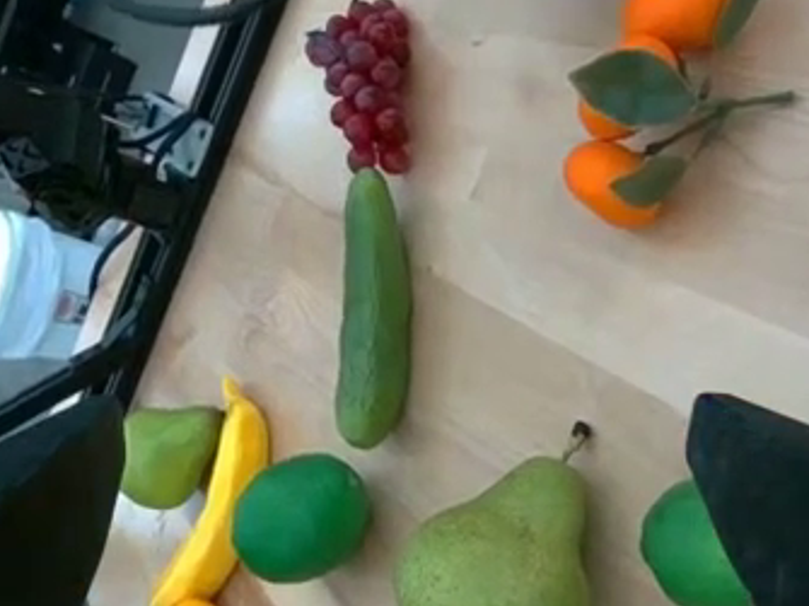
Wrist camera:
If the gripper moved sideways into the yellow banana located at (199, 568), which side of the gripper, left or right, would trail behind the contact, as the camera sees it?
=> Right
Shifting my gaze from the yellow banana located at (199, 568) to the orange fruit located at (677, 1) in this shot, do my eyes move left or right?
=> Right
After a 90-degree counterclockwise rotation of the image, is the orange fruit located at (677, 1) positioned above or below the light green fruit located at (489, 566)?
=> Above
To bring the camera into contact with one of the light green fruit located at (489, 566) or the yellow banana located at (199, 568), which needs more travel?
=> The yellow banana
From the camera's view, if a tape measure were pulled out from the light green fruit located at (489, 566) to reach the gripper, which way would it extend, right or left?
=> Left
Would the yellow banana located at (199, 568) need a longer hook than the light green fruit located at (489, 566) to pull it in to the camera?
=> Yes
